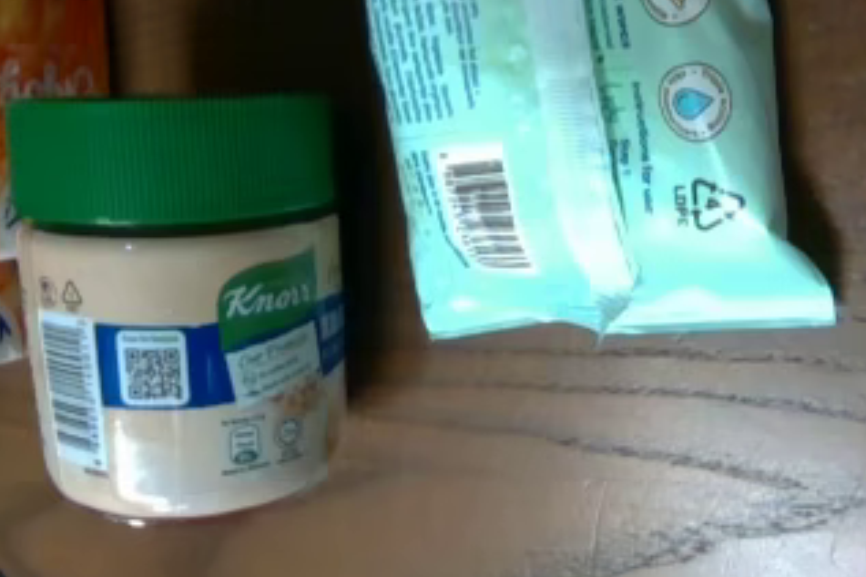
The real width of the green-lidded jar is roughly 6cm.
The z-distance from the camera to the teal pack at pixel x=572, y=28 is 15cm.
The green-lidded jar is at a depth of 16cm.
